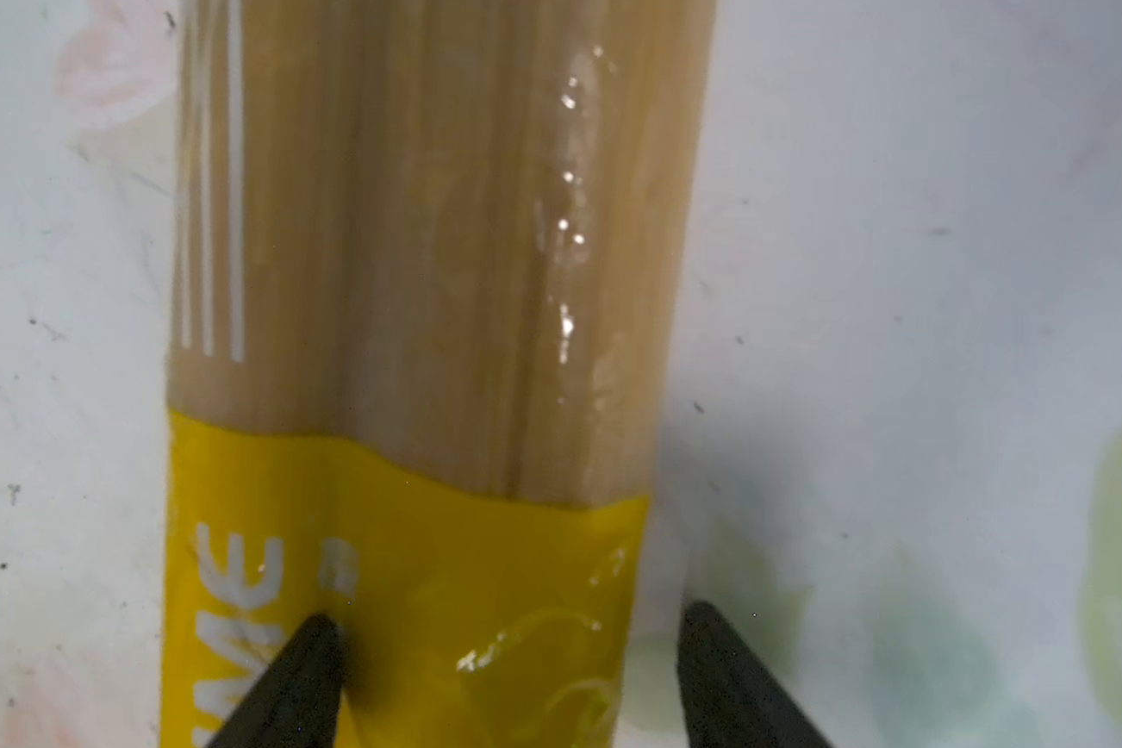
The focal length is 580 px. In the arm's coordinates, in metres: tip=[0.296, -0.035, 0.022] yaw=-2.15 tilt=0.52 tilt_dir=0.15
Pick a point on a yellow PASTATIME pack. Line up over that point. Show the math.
Yellow PASTATIME pack: at (478, 595)
Going straight down, the gripper lands at: (494, 637)
Offset right in the picture ≈ 0.002 m
Offset up in the picture ≈ 0.013 m
Picture right, in the arm's axes = (cos(yaw), sin(yaw)) = (cos(-2.15), sin(-2.15)) = (-0.547, -0.837)
Picture up, in the arm's axes = (-sin(yaw), cos(yaw)) = (0.837, -0.547)
Move = offset right × picture right + offset up × picture up = 0.002 × (-0.547, -0.837) + 0.013 × (0.837, -0.547) = (0.010, -0.009) m
Target = tip + move = (0.296, -0.035) + (0.010, -0.009) = (0.306, -0.044) m
Length of the move = √(0.010² + (-0.009)²) = 0.013 m
Already lined up (within 0.02 m)? 0.013 < 0.02, so yes
